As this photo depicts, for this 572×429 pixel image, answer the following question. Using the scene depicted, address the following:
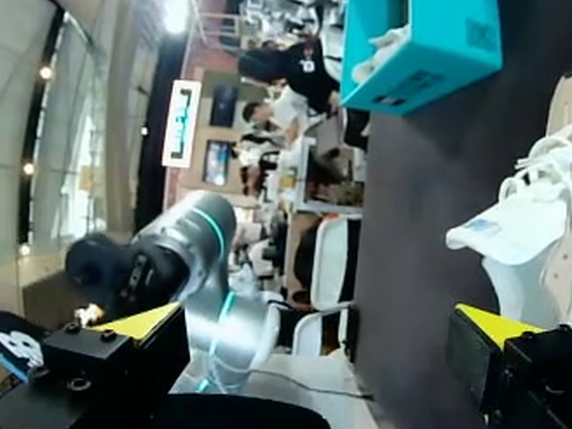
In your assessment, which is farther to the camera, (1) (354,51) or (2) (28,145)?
(2) (28,145)

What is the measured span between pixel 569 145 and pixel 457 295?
33.3cm

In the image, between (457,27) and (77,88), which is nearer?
(457,27)

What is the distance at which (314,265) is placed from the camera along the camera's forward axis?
1.531 metres

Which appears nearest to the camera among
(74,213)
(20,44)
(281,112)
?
(281,112)

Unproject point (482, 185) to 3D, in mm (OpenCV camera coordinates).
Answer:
(265, -35, 447)

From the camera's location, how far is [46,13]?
4.417 meters

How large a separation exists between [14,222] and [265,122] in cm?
410.5

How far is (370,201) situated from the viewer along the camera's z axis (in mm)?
933

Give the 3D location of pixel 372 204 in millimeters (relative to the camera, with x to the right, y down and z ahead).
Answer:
(217, -23, 908)

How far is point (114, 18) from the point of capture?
5400mm

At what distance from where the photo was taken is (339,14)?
13.279 ft

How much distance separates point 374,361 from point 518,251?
69.7cm

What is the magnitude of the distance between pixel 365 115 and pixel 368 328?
1.524m

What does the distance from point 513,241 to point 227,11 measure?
6.298 metres

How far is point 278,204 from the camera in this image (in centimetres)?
305.4

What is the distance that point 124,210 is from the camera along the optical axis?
6.622 metres

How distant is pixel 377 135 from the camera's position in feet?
2.970

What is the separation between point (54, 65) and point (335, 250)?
19.203 feet

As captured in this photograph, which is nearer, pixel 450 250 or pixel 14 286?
pixel 450 250

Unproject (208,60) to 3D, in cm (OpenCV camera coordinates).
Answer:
(-143.8, -272.4, 607.0)

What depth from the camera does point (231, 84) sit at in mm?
6105

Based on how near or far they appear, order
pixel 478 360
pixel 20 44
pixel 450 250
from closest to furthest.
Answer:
pixel 478 360, pixel 450 250, pixel 20 44
